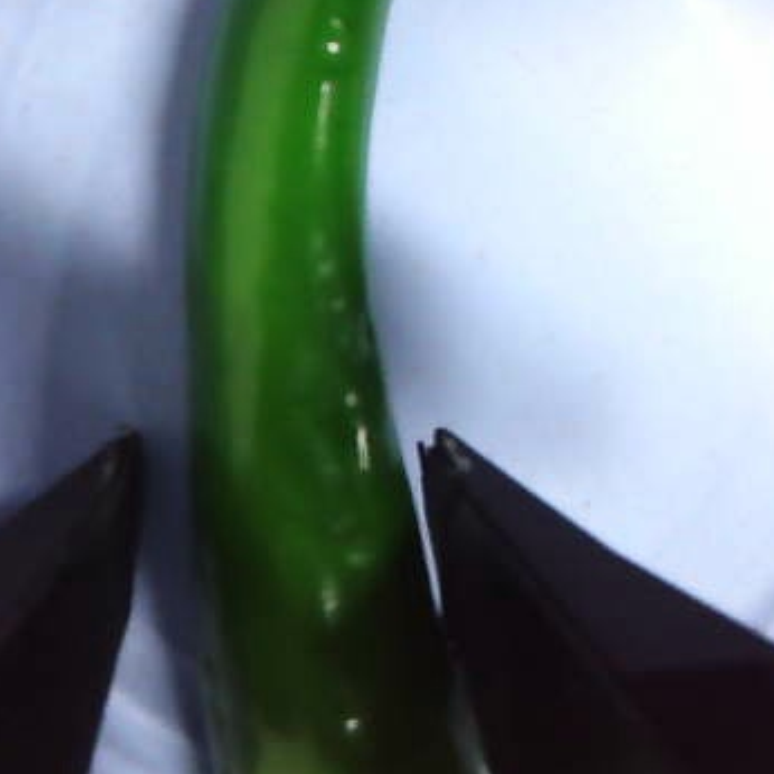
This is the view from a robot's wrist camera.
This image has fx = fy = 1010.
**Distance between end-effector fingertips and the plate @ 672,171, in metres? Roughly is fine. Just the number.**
0.08

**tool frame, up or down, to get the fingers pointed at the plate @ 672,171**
up

